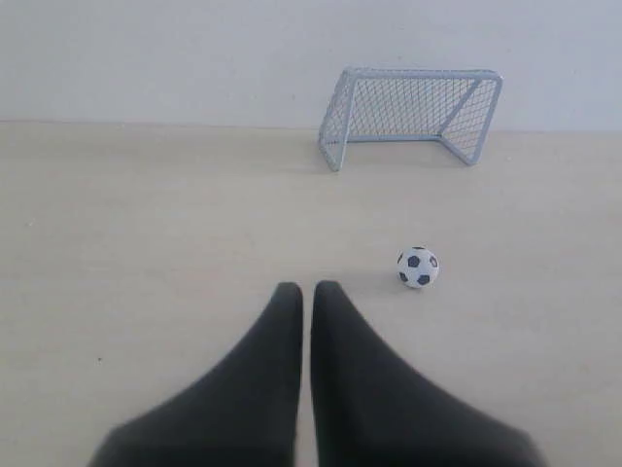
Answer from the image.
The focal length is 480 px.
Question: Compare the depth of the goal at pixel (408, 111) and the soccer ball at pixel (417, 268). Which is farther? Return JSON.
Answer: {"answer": "goal"}

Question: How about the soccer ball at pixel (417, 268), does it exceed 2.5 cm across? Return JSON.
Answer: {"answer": true}

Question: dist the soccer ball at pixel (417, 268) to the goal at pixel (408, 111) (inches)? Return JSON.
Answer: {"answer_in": 13.9}

